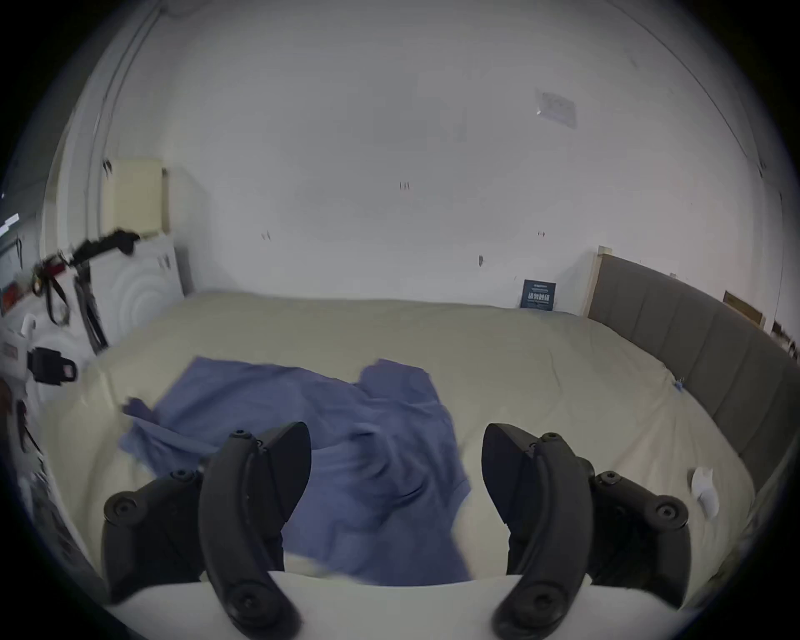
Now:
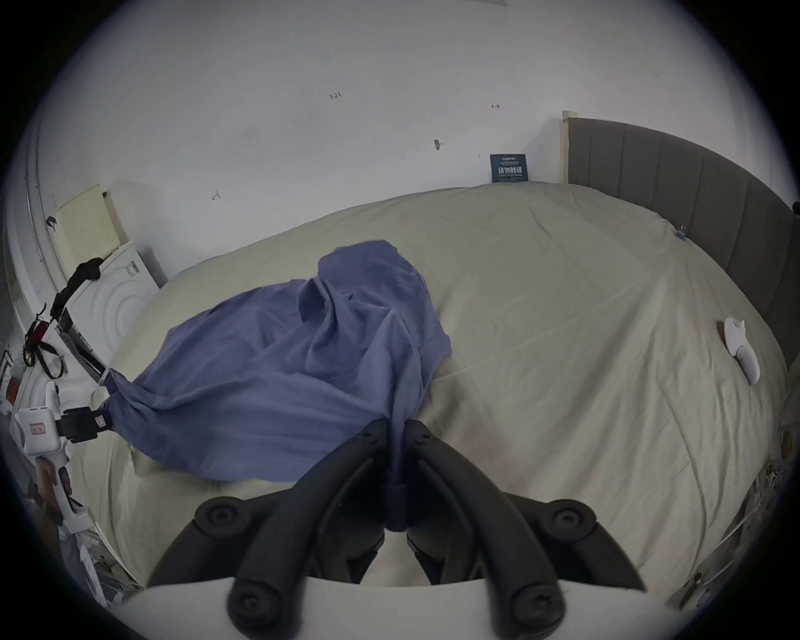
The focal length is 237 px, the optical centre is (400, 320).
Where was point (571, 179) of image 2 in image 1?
[592, 314]
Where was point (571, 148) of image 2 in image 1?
[599, 284]
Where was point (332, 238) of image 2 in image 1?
[371, 333]
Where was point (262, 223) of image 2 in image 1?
[302, 281]
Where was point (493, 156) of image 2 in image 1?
[526, 281]
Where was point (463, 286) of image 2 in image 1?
[482, 431]
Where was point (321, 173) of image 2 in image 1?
[372, 257]
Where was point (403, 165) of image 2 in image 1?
[446, 273]
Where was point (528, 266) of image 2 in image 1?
[538, 420]
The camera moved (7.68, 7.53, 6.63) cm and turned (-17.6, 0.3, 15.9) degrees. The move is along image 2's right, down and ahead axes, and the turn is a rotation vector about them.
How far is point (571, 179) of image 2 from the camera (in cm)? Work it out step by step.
Match in image 1: (592, 314)
Lens distortion: too large to triangulate
Depth ~ 72.2 cm
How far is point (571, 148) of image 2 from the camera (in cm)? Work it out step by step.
Match in image 1: (599, 284)
Lens distortion: too large to triangulate
Depth ~ 63.9 cm
